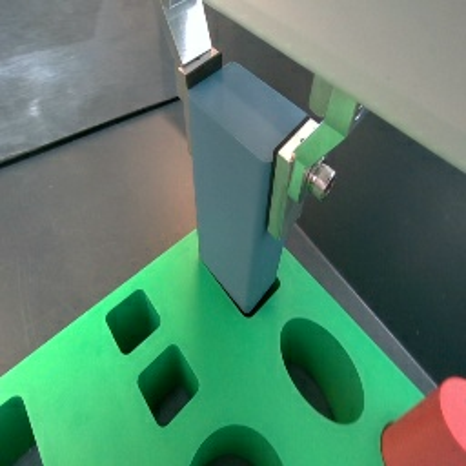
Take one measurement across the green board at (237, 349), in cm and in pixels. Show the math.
Actual size ≈ 20.8 cm
Edges: (39, 349), (379, 349)
Apparent size = 379 - 39 = 340 px
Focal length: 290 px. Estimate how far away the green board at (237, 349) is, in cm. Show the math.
Depth = focal length * actual size / apparent size = 290 * 20.8 / 340 = 17.7 cm
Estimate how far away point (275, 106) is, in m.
0.123
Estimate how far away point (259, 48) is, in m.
0.305
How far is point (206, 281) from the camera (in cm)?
19.7
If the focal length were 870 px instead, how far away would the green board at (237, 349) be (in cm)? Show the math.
Depth = focal length * actual size / apparent size = 870 * 20.8 / 340 = 53.2 cm
